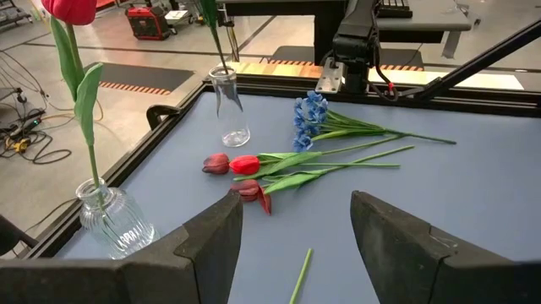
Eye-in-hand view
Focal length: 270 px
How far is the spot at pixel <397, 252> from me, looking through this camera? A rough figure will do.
Roughly 74 mm.
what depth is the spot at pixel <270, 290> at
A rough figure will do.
It's roughly 318 mm from the lens.
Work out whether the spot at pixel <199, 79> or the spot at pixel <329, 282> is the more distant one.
The farther one is the spot at pixel <199, 79>.
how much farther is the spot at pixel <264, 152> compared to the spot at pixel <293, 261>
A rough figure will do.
The spot at pixel <264, 152> sits 166 mm further back.
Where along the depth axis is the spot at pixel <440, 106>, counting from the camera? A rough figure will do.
I'd say 560 mm.
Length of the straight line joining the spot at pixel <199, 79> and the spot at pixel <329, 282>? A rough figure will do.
Estimated: 2630 mm.
